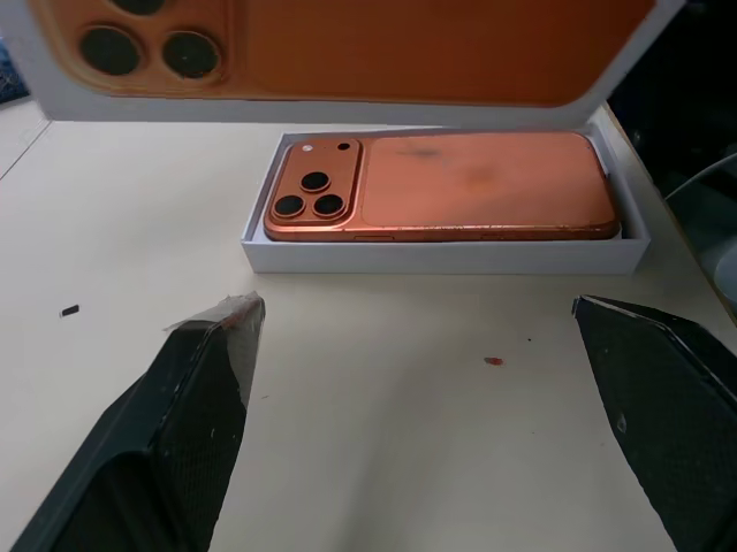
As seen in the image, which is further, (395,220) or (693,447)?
(395,220)

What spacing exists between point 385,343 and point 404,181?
0.08 m

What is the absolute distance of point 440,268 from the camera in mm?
204

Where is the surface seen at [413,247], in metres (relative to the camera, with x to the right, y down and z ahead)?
(0.020, -0.013, 0.198)

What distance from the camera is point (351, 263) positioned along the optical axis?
0.21 meters

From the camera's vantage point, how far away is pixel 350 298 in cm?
20.3

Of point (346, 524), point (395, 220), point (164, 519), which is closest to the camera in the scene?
point (164, 519)

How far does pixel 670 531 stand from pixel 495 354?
105 mm

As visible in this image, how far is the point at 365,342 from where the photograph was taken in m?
0.19

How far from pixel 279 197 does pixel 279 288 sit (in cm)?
4.7

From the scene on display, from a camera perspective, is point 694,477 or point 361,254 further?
point 361,254

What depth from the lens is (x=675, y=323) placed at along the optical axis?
2.92 inches

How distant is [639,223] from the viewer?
19.1cm

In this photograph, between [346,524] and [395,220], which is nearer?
[346,524]

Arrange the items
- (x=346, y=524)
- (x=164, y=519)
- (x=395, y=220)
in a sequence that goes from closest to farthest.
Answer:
(x=164, y=519) < (x=346, y=524) < (x=395, y=220)

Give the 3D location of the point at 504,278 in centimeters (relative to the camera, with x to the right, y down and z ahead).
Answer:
(6.0, 0.1, 20.0)

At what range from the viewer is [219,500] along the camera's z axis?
7.5 centimetres

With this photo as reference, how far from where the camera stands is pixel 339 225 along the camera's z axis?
0.21 metres

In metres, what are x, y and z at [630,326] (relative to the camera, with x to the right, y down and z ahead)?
(0.048, 0.009, 0.082)

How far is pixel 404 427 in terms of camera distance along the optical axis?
16.0cm

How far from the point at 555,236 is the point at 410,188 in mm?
69

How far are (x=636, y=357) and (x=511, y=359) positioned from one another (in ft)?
0.31

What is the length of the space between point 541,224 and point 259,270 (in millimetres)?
129
